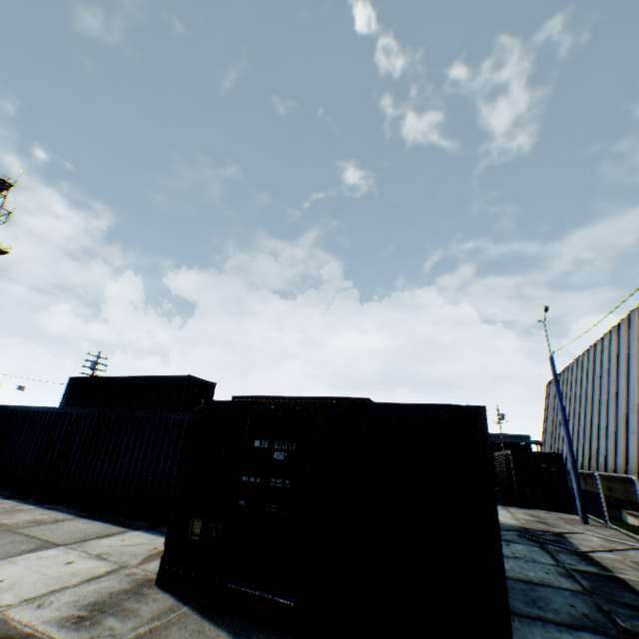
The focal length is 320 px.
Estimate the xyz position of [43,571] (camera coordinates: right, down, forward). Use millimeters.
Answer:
(-4695, 4287, 5434)

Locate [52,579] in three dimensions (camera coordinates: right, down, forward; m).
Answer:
(-4.33, 4.21, 5.18)

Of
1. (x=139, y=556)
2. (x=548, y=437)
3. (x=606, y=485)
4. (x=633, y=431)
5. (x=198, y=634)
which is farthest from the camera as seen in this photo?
(x=548, y=437)

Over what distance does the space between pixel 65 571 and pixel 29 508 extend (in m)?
5.87

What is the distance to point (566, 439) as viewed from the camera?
15.6 metres

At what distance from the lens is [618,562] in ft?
28.4

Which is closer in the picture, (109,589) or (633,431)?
(109,589)

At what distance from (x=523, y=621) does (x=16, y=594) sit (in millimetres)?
7649

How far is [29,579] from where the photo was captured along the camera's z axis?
201 inches

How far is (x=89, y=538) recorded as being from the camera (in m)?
7.25

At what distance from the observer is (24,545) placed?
6.53 m

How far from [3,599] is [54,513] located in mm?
5797

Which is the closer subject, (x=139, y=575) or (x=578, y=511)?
(x=139, y=575)

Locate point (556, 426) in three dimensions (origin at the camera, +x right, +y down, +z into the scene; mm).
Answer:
(23379, 10582, 31500)

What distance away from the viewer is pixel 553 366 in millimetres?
16969

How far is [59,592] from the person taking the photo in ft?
15.7

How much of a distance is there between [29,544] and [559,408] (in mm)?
20552

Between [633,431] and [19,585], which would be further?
[633,431]

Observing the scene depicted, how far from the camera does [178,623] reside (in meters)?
4.23

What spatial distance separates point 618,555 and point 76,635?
13.3 m

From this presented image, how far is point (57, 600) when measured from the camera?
15.0ft

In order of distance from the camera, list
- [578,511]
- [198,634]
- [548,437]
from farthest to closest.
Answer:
1. [548,437]
2. [578,511]
3. [198,634]

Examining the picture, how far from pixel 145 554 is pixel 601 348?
29360 mm
